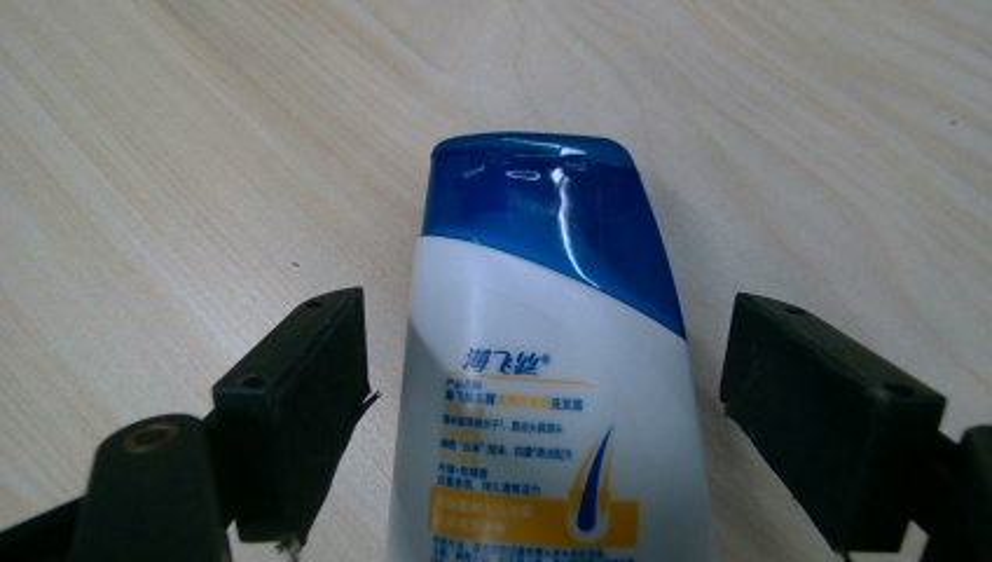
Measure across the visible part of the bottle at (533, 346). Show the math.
Physical size ≈ 5.1 cm
Edges: (408, 346), (686, 346)
Size in pixels = 686 − 408 = 278 px
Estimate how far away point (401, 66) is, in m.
0.139
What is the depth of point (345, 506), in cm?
12.1
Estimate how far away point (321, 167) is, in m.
0.136
